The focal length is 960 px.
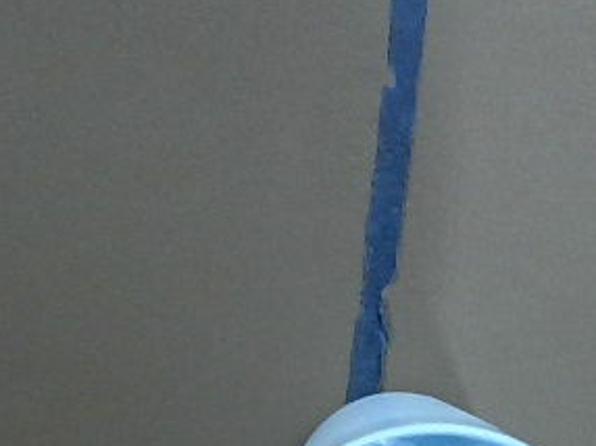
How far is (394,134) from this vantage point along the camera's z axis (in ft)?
0.85

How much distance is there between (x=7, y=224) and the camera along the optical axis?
263mm

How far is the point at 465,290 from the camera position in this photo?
0.26m

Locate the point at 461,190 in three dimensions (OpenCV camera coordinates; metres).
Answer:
(0.044, -0.009, 0.259)

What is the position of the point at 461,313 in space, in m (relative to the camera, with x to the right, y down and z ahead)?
(0.044, 0.024, 0.260)

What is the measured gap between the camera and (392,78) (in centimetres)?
25.9

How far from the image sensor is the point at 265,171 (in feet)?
0.85

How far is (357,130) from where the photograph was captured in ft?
0.85

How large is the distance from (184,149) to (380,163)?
5.3 centimetres

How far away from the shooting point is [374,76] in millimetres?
259

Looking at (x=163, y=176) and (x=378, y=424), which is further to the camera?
(x=163, y=176)

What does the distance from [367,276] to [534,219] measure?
4.7 centimetres

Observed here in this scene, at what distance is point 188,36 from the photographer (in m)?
0.26

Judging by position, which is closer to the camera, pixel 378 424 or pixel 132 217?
pixel 378 424

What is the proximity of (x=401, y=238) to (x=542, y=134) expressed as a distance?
0.05 metres

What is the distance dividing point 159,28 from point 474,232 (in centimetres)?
10.1

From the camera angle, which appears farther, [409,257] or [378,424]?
[409,257]

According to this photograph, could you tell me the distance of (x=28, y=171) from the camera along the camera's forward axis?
26.2 cm

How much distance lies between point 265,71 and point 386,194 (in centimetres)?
4.7

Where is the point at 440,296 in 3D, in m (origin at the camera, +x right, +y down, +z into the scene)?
(0.039, 0.020, 0.260)

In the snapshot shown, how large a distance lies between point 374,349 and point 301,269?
0.096ft
